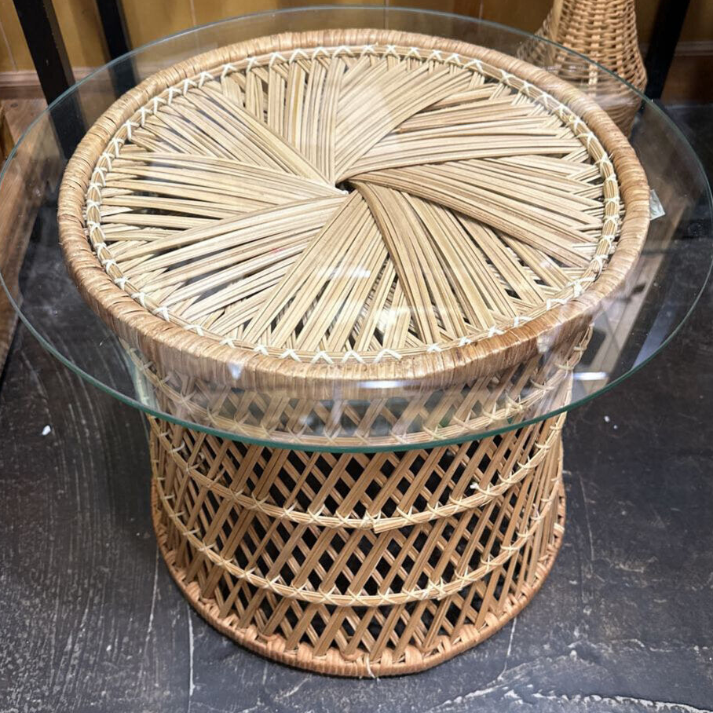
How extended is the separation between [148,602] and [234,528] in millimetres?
221

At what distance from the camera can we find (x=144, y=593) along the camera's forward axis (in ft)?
3.47

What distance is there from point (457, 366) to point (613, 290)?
17 centimetres

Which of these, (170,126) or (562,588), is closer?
(170,126)

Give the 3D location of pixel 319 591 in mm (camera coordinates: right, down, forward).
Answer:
(-40, 254, 919)

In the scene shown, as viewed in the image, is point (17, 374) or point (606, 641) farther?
point (17, 374)

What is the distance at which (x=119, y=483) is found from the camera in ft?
3.82

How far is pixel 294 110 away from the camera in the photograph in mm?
897

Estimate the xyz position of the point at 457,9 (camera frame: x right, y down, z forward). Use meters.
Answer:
(0.18, -0.61, 1.51)

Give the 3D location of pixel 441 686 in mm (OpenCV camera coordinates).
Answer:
(98, 382, 983)

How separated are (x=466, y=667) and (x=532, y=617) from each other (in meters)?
0.11

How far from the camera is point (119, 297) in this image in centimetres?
72

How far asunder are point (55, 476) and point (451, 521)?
1.92 feet

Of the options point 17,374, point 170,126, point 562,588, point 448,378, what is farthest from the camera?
point 17,374

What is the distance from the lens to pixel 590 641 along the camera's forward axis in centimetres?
102

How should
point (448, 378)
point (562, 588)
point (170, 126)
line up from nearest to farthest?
point (448, 378), point (170, 126), point (562, 588)

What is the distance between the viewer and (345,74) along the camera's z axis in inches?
37.3

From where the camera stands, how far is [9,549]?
110 centimetres

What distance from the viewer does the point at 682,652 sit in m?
1.01

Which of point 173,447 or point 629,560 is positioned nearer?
point 173,447

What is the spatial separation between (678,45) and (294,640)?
1.28m

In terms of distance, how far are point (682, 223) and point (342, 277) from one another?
37 centimetres

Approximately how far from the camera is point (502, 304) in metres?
0.71
